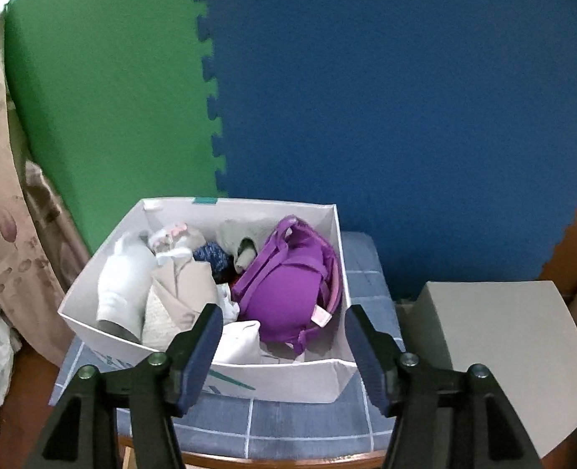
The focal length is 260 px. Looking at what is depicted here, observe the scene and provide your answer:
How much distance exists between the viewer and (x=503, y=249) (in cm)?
49.1

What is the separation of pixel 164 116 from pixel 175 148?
0.225 ft

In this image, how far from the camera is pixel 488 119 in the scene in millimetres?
326

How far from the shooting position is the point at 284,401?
0.738 ft

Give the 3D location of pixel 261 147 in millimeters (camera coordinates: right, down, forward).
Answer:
(-47, -153, 428)

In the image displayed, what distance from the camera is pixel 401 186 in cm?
44.3

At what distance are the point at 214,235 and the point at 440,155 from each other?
1.356 feet

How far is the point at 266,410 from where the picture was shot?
0.733 feet

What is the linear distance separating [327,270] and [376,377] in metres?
0.18

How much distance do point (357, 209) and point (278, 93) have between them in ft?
0.85

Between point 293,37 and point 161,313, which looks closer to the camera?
point 161,313

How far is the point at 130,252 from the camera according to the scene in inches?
9.70

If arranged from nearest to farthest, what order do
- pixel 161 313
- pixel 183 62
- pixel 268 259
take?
pixel 161 313 → pixel 268 259 → pixel 183 62

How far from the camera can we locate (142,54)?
1.033ft

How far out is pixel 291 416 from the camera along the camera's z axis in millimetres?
218

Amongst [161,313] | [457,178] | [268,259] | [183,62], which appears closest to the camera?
[161,313]

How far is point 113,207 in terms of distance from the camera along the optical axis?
1.729ft

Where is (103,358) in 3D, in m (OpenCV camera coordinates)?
(-0.223, 0.149, 0.223)

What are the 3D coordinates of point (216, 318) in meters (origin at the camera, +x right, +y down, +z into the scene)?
(-0.031, 0.037, 0.106)

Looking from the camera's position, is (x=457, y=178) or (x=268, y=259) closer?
(x=268, y=259)

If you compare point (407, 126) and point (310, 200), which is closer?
point (407, 126)

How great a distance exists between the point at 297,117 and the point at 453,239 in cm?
42.5

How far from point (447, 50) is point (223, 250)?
0.46m
